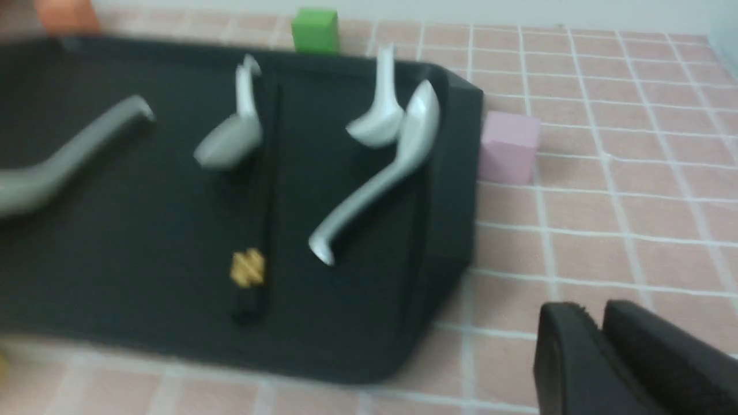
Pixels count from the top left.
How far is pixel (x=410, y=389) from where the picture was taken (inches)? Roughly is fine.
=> About 11 in
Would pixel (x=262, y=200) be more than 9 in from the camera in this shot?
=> Yes
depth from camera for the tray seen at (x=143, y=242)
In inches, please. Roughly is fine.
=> About 13 in
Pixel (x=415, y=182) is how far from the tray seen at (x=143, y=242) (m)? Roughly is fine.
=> About 0.19 m
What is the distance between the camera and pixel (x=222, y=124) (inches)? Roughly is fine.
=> About 17 in
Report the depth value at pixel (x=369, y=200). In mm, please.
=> About 348 mm
